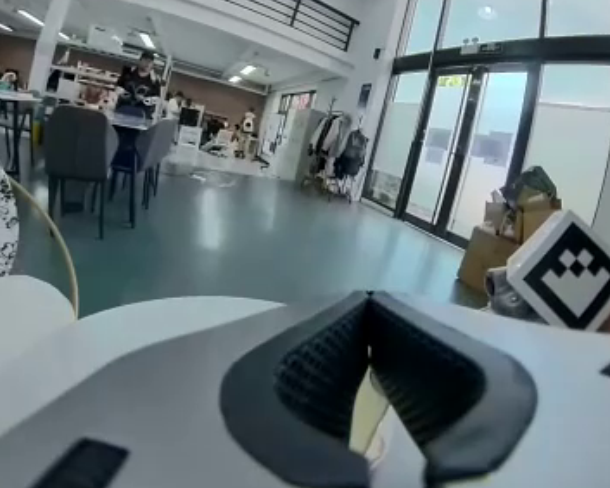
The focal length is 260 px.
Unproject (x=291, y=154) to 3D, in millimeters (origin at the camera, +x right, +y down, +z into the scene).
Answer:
(-331, -1838, 5283)

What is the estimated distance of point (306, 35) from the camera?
3.635 metres

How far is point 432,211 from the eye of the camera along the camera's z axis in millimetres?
3240

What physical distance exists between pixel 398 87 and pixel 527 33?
223.7 cm

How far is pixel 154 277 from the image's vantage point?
1.449 metres

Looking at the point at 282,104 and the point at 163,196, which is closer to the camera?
the point at 163,196

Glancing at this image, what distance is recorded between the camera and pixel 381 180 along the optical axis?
4091 millimetres

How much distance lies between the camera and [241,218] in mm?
2641

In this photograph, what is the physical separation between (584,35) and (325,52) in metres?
4.097

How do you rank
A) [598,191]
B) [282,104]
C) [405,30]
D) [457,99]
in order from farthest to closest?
[282,104] → [405,30] → [457,99] → [598,191]

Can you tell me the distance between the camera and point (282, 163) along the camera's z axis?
18.334 feet

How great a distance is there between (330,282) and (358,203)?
2879 millimetres

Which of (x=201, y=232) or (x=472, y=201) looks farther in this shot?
(x=472, y=201)

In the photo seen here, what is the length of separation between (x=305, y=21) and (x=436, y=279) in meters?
4.784

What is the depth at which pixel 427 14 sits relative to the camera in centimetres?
283.5

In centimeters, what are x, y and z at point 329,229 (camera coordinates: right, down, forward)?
(26.3, -15.7, 290.9)

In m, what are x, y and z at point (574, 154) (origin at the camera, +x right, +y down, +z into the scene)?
(2.630, -0.693, 1.625)

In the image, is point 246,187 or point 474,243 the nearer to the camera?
point 474,243

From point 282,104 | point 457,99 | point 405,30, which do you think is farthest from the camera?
point 282,104

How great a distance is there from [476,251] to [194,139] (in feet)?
21.628

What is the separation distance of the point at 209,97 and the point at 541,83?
820.7 cm

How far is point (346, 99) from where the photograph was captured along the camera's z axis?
435.5 cm

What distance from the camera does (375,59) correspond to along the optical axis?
357.5 cm
